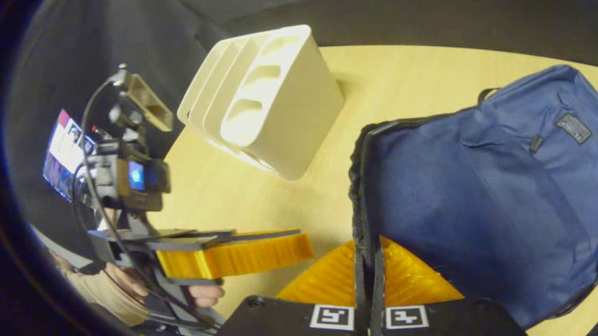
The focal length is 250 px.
Measured from the camera, the rack seen at [269, 97] is 13.4 inches away.
The spot at [542, 6] and the spot at [357, 288] differ in depth, and the closer of them is the spot at [357, 288].
Comparing the spot at [239, 33] and the spot at [334, 212], the more distant object is the spot at [239, 33].
The depth of the spot at [246, 148] is 14.1 inches.
